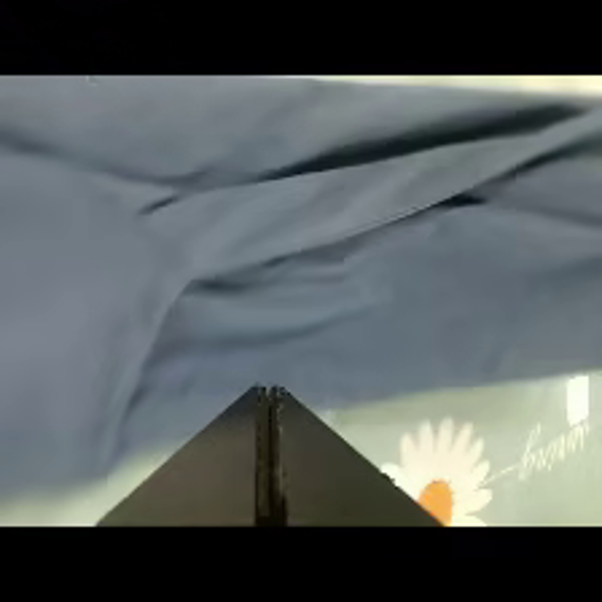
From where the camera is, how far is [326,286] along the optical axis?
0.341 m

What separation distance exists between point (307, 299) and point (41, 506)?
0.158 metres

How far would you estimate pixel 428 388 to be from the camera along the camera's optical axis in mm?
393

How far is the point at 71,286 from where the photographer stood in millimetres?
260

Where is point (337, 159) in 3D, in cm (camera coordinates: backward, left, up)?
(-34.4, -3.0, 8.1)

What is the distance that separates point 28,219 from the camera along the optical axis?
0.250 m

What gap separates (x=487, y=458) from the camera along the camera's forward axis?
0.431 meters

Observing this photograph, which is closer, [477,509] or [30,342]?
[30,342]

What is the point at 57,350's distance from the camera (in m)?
0.258

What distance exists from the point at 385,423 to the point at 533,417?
0.150 metres

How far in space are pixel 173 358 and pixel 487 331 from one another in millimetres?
227

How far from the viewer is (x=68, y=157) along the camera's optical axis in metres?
0.259

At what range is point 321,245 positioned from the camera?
333 millimetres

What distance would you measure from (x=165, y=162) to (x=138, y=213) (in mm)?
26

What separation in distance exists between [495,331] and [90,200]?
0.281 m

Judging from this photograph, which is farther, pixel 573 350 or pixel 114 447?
pixel 573 350

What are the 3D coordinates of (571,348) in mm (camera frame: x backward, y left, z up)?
(-482, -217, -27)

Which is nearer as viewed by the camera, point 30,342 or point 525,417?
point 30,342

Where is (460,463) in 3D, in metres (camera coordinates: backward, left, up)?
(-0.415, -0.116, -0.098)

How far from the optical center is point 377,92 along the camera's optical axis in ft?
1.143

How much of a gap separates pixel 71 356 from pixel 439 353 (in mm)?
228
